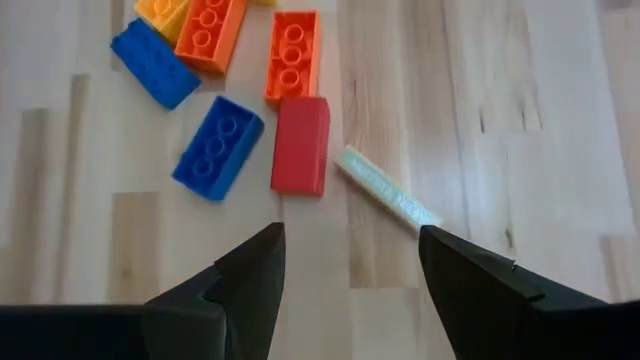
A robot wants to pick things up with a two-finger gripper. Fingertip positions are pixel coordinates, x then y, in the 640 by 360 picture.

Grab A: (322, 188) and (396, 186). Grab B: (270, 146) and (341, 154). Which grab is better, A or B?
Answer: B

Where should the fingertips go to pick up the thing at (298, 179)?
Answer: [[267, 149], [342, 153]]

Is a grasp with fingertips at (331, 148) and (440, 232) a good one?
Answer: No

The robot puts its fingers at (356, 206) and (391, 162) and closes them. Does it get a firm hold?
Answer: Yes

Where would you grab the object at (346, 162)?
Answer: [[364, 212], [400, 170]]

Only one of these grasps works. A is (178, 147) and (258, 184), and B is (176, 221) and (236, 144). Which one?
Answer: A

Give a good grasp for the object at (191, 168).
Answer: [[198, 202], [240, 100]]

